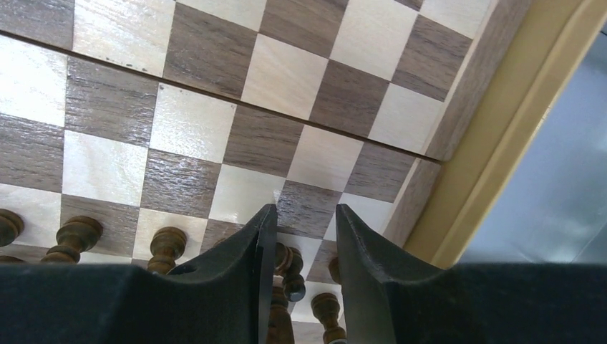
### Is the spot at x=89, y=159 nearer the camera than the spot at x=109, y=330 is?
No.

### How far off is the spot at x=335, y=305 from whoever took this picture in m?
0.185 metres.

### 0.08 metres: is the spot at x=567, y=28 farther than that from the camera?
Yes.

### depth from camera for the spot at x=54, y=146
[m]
0.123 metres.

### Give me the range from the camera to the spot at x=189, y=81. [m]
0.123 metres.

